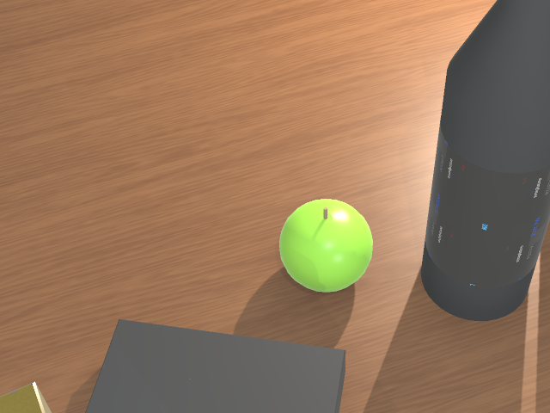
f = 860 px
- depth from camera for pixel (13, 410)
Measure in cm. Roughly is fine. Tell me briefly.
- Around 25 centimetres.
- Figure out whether pixel (522, 239) or pixel (31, 321) is nearer the camera. Tell me briefly.
- Closer: pixel (522, 239)
- How far is pixel (511, 292) from where the picture was taken, in cm? Roughly is fine. Tell me briefly.
- About 57 centimetres from the camera.
- Pixel (511, 292) to pixel (31, 321), how far, in cm? Roughly is fine. Tell me briefly.
- 33 centimetres or so.
- How far does the camera sit from pixel (531, 34), in cm? Roughly is fine. Tell me briefly.
- It's 43 centimetres away.
- Pixel (282, 362) is how far from the camera, in cm? Roughly is fine. Tell me briefly.
- Somewhere near 54 centimetres.
- Is pixel (456, 118) less than 20 centimetres from the camera? Write 1 for yes and 0 for no.
- 0
- Work out how far pixel (456, 118) is from pixel (13, 410). Measure in cm. Roughly is fine. Tell me briefly.
- Around 30 centimetres.
